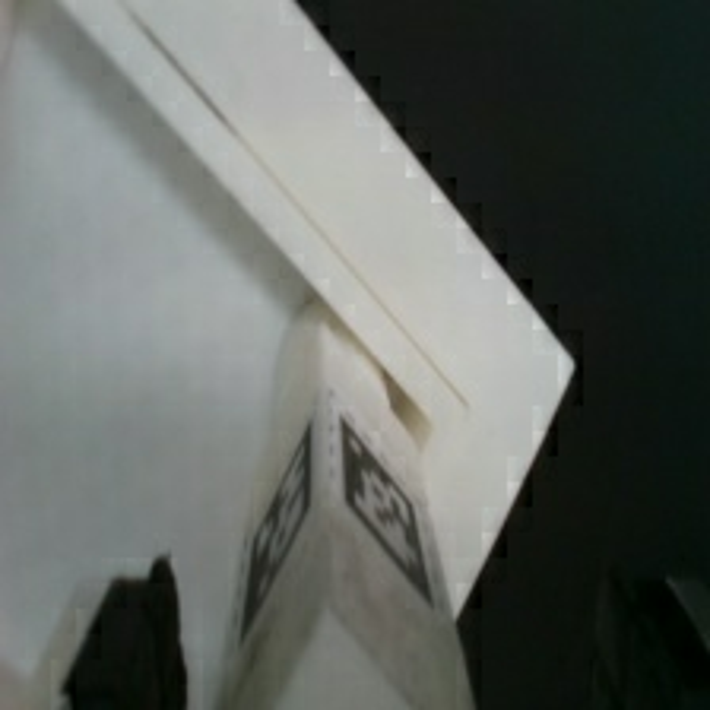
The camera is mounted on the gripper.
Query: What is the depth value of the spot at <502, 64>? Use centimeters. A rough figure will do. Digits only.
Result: 14
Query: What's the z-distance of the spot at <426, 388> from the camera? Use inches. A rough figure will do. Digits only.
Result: 5
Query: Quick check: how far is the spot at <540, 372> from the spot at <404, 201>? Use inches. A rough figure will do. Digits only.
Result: 2
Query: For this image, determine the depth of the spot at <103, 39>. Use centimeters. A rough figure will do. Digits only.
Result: 11
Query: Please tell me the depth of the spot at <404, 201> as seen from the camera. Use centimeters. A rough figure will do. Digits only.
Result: 12
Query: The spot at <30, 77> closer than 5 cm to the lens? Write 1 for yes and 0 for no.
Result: 0
